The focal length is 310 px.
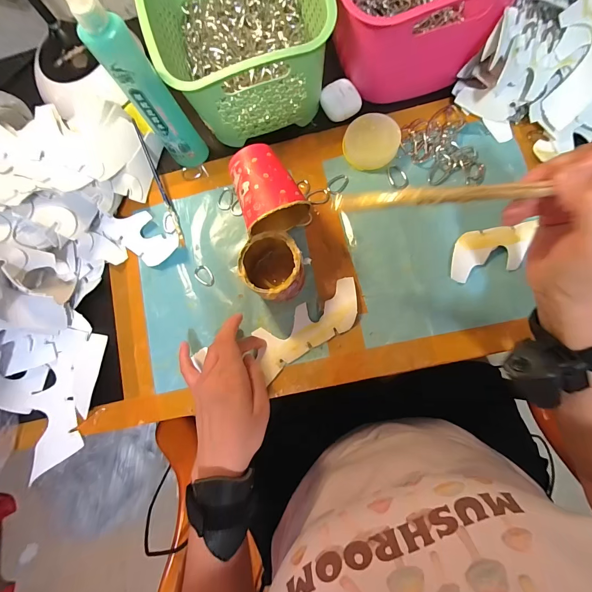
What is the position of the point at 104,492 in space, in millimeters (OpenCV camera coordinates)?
(-582, 597, 951)

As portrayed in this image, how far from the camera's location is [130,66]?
0.284 m

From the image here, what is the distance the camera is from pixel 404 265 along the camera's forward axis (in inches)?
14.87

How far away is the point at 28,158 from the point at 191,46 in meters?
0.242

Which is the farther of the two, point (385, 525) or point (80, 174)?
point (80, 174)

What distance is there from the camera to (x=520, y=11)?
0.318 meters

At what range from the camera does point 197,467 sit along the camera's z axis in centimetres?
29.9

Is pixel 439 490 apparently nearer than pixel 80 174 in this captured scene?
Yes

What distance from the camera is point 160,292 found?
40.7 centimetres

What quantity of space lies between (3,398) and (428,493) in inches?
19.26

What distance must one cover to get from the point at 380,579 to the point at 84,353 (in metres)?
0.392

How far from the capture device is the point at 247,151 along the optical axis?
31.3 centimetres

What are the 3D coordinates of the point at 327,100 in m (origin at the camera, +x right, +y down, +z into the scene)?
(0.040, -0.248, 0.399)

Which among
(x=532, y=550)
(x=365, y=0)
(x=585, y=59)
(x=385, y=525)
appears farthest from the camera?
(x=365, y=0)

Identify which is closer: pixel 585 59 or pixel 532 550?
pixel 532 550

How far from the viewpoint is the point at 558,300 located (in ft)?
0.747

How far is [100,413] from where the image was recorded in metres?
0.388

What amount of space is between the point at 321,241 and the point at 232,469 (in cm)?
26.6

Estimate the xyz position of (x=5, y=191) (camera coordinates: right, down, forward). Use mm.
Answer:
(-296, -107, 320)

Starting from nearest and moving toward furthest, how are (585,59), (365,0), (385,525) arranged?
1. (385,525)
2. (585,59)
3. (365,0)

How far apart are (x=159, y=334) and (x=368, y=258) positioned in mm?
278

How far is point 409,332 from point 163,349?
0.301 metres

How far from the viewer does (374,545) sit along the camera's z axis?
223 millimetres
